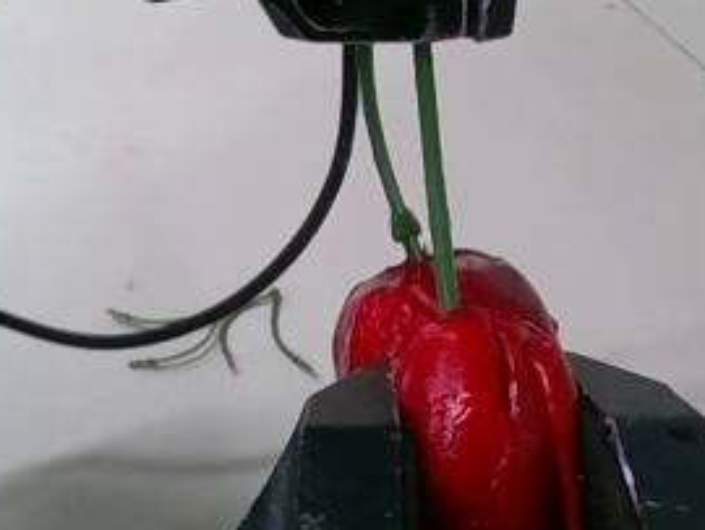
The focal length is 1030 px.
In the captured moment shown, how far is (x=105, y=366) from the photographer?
1.326 ft

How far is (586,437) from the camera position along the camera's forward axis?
3.01 inches

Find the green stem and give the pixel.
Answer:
(432, 152)

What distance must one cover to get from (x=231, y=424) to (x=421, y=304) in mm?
282

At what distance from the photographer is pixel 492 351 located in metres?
0.080

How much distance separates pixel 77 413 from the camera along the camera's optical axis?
389mm

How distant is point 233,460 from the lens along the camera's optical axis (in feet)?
1.166

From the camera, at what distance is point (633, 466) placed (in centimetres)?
6.9

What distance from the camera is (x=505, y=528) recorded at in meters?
0.072

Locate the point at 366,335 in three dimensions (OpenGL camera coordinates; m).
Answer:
(0.001, -0.007, -0.101)

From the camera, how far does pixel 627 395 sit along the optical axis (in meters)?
0.078

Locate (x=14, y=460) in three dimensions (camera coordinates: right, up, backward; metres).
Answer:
(-0.124, -0.072, -0.378)
